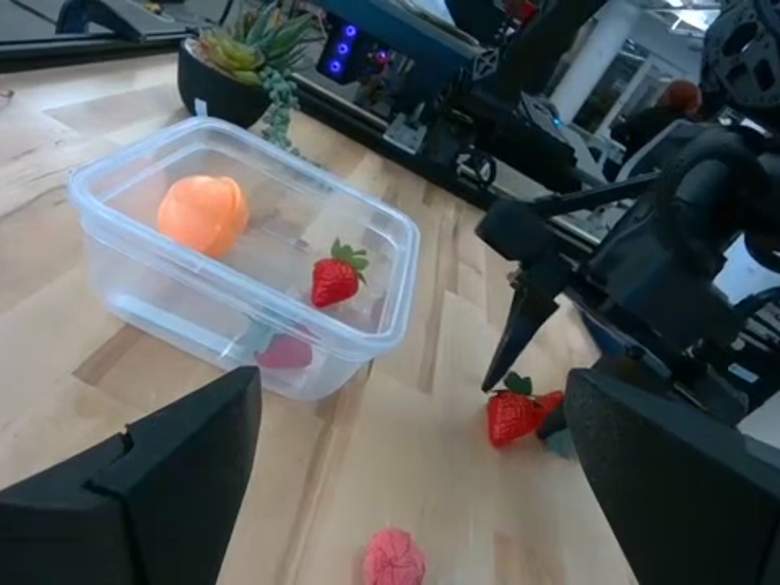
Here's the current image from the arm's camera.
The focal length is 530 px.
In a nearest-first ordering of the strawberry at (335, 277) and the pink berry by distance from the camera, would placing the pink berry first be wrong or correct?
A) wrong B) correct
B) correct
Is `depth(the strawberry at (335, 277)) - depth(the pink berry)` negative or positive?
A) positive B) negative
A) positive
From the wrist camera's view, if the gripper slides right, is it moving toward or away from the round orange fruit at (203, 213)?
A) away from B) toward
A) away from
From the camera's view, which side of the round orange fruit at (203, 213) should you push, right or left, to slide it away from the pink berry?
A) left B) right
B) right
